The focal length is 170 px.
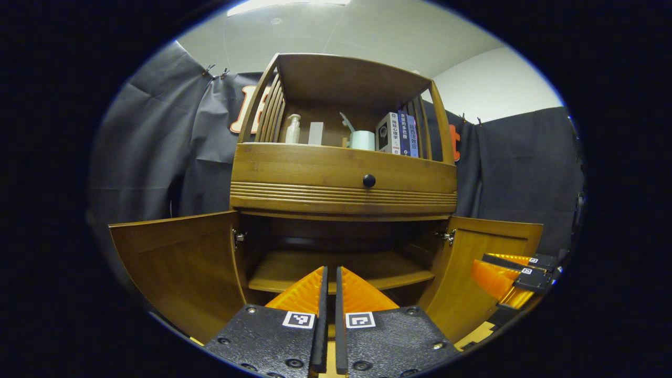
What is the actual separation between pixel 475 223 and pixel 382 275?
288 mm

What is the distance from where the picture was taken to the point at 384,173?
32.6cm

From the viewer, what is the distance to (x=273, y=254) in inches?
20.64

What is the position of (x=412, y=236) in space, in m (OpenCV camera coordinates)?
(0.267, 0.185, 0.520)

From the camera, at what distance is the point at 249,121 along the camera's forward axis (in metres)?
0.329

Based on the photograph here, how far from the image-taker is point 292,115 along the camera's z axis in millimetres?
549

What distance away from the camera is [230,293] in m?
0.221

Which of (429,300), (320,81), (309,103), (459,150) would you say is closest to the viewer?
(429,300)

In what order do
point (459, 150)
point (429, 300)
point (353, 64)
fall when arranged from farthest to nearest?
point (459, 150), point (353, 64), point (429, 300)

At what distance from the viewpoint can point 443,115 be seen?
0.387 meters

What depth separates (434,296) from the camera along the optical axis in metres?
0.325

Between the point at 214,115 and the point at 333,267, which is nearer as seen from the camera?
the point at 333,267

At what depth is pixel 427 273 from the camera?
38.0 cm

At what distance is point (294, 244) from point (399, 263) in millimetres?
393

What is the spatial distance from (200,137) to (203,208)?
0.361m

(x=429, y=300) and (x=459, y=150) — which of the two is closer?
(x=429, y=300)

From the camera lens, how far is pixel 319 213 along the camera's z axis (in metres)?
0.314

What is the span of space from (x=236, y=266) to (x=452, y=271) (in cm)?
49.9

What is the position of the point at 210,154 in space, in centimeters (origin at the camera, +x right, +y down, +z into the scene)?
(-54.3, -17.2, 56.3)

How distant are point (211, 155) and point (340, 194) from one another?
2.065 ft

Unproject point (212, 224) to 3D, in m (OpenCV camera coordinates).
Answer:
(-0.197, 0.063, 0.211)

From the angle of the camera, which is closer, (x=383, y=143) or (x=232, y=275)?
(x=232, y=275)

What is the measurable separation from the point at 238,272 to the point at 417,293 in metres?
0.540
